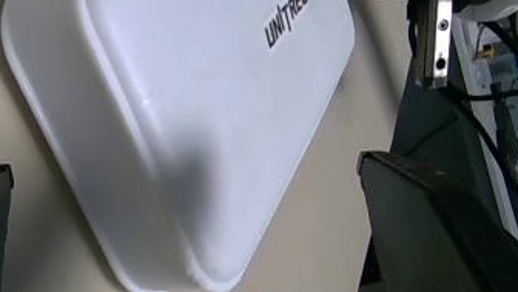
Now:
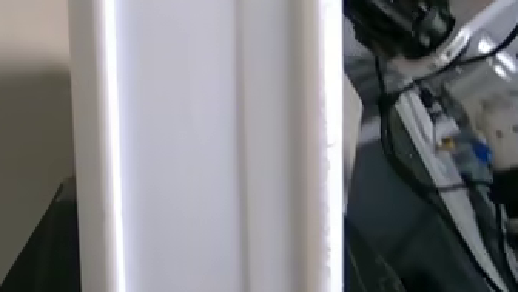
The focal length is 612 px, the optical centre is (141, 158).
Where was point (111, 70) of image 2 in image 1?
moved
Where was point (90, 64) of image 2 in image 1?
moved
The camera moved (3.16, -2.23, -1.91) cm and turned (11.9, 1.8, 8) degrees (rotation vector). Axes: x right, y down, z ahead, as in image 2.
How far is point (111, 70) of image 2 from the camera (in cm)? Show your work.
Match in image 1: it moved, so can't triangulate
Depth ≈ 7.1 cm
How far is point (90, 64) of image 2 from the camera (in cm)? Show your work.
Match in image 1: it moved, so can't triangulate
Depth ≈ 7.1 cm
